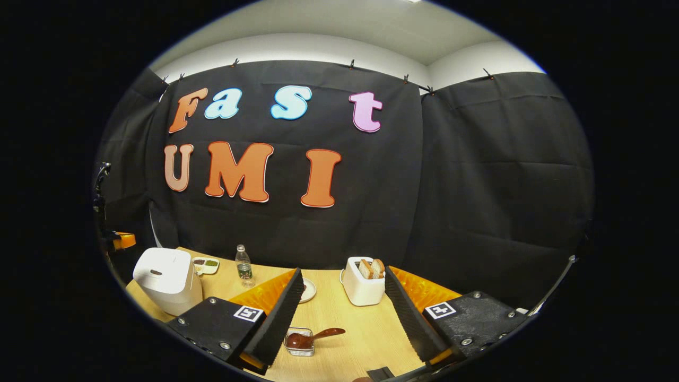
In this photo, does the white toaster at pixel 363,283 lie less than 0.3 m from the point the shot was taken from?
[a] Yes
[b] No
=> b
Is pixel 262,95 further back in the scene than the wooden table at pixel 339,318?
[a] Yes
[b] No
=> a
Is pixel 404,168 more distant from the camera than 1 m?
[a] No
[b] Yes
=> a
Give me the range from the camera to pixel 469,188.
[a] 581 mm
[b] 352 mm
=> a
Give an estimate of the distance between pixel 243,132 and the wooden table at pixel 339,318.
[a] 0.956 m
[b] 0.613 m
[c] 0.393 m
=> a
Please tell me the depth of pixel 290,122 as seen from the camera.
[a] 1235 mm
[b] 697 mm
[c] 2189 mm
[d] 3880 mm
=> b
